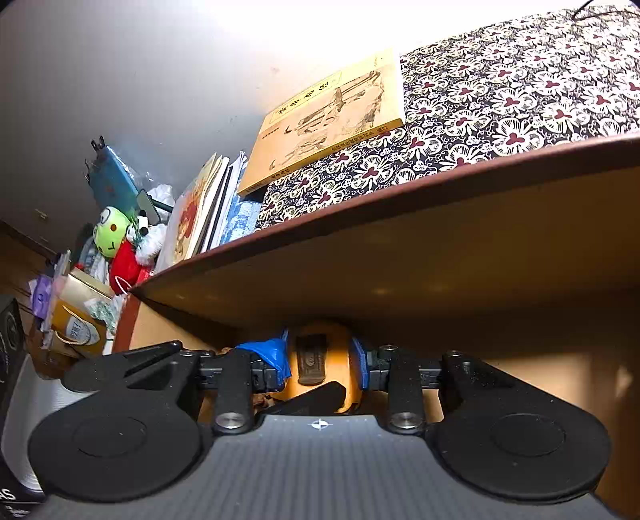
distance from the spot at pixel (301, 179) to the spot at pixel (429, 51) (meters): 0.24
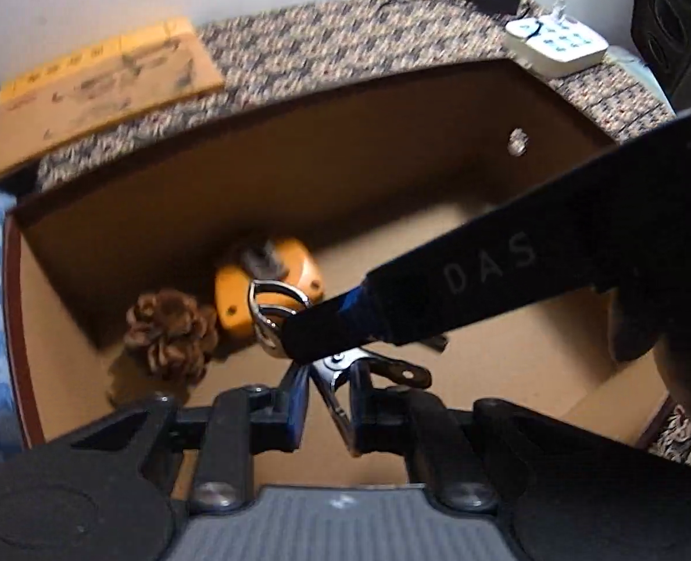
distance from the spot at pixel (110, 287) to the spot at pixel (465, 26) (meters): 0.53
